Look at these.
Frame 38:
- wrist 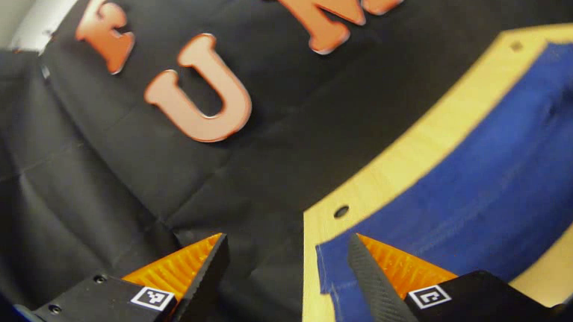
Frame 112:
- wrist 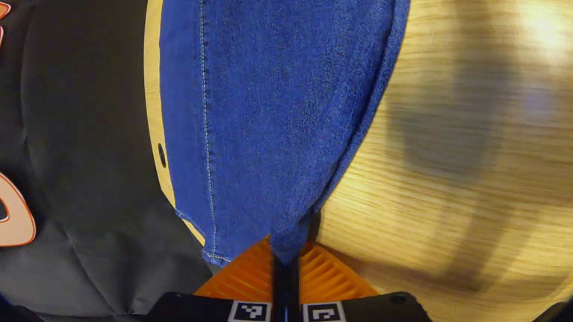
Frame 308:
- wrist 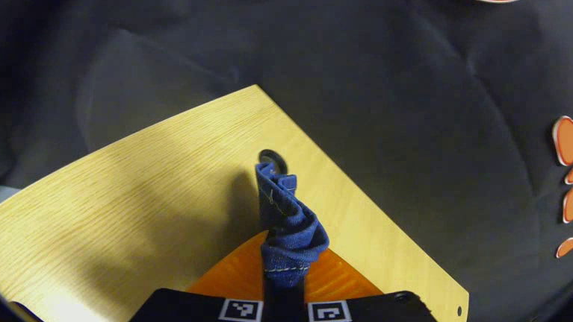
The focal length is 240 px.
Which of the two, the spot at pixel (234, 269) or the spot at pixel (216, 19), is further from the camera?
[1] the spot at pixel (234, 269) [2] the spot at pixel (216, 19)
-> [2] the spot at pixel (216, 19)
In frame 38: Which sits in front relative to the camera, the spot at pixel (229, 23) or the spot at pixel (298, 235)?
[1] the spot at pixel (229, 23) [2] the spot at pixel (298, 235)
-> [1] the spot at pixel (229, 23)
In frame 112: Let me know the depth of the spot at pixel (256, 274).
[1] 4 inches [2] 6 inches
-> [1] 4 inches
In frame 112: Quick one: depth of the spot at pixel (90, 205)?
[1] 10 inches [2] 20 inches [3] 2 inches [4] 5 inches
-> [2] 20 inches
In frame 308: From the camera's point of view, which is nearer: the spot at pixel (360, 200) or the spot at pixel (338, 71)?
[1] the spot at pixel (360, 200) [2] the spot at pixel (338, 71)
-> [2] the spot at pixel (338, 71)
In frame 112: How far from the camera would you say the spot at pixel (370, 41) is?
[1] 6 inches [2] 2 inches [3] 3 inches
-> [3] 3 inches
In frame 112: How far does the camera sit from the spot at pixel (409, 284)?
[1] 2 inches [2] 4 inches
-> [2] 4 inches
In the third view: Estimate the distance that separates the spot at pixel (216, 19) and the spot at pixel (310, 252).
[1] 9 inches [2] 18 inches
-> [2] 18 inches
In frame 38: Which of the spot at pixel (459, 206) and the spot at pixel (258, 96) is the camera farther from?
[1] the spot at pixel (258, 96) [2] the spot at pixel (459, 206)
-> [1] the spot at pixel (258, 96)
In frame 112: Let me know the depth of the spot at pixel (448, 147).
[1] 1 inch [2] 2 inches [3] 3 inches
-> [3] 3 inches
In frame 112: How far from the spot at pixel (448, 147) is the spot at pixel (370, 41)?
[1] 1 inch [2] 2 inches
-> [2] 2 inches
